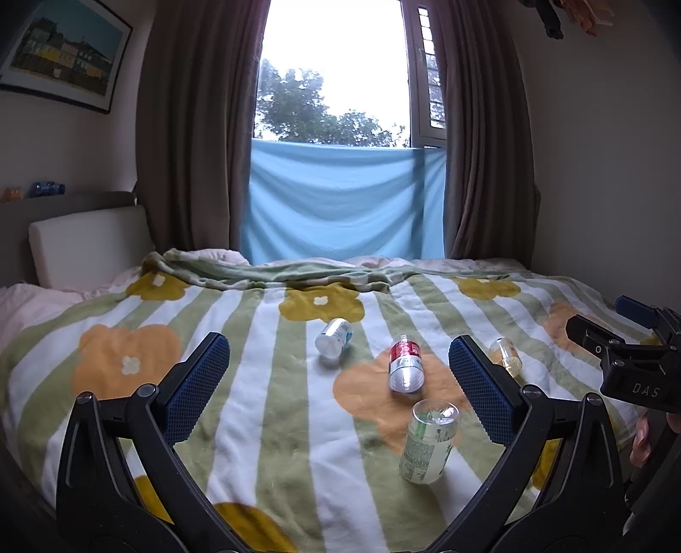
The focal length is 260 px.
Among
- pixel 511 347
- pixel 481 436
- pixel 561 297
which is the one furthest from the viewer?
pixel 561 297

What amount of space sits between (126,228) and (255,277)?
655 millimetres

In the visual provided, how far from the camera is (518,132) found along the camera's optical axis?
104.4cm

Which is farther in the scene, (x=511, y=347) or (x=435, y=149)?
(x=435, y=149)

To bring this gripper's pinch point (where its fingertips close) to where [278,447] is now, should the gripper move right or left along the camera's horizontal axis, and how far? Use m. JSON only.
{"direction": "left", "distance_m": 0.088}

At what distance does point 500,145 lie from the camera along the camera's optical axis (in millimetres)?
1096

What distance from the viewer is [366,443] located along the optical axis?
0.33m

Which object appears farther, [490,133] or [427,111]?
[427,111]

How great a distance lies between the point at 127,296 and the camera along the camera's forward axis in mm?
644

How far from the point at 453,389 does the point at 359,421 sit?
197mm

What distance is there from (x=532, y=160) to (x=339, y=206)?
1.11 m

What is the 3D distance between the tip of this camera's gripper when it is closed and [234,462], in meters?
0.32

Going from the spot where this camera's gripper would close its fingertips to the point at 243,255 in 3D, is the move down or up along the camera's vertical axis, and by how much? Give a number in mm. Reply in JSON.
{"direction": "up", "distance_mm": 88}

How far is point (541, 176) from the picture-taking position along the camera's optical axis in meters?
1.04

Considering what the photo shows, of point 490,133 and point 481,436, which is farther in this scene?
point 490,133

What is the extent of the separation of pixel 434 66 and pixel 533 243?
116.2 centimetres

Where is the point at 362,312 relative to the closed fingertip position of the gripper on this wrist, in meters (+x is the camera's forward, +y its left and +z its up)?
(0.627, -0.069, -0.100)

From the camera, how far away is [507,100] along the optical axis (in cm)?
98.4

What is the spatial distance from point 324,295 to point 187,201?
31.50 inches

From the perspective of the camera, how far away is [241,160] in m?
1.10

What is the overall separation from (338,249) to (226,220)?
0.58m

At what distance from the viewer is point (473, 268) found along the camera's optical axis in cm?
106.0

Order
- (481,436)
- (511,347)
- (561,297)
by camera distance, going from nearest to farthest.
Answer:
(481,436)
(511,347)
(561,297)

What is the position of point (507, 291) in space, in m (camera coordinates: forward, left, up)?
(0.754, -0.567, -0.084)

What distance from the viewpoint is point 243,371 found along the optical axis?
0.49m

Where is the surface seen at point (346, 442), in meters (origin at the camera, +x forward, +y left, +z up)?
(0.330, -0.011, -0.263)

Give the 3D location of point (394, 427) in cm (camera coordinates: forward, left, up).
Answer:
(35.7, -8.9, -25.7)
